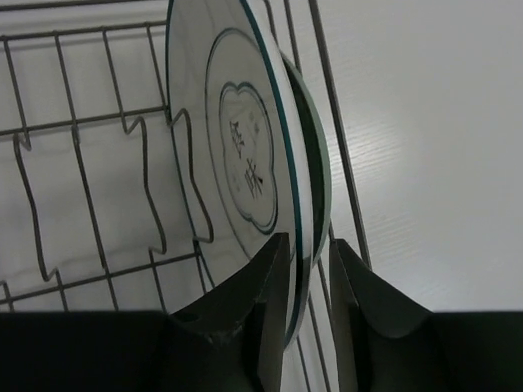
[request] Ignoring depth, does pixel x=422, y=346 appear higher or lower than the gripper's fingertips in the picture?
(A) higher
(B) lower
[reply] B
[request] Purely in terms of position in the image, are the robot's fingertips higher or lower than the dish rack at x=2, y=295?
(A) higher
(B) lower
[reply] A
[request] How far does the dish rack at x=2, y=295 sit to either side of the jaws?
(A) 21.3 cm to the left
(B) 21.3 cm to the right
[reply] A
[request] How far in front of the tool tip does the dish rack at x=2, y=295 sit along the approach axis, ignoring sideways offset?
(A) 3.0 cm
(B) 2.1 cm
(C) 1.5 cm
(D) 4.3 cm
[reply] D
